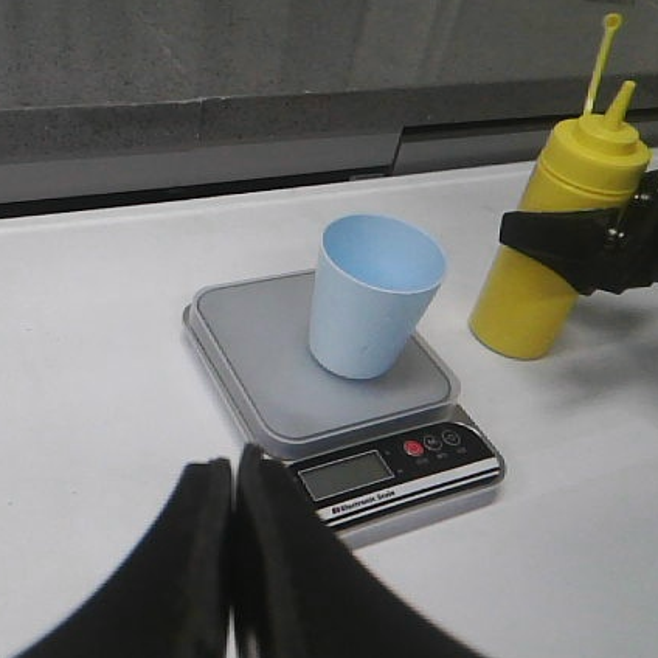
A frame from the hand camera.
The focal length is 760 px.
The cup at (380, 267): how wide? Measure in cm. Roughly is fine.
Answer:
about 6 cm
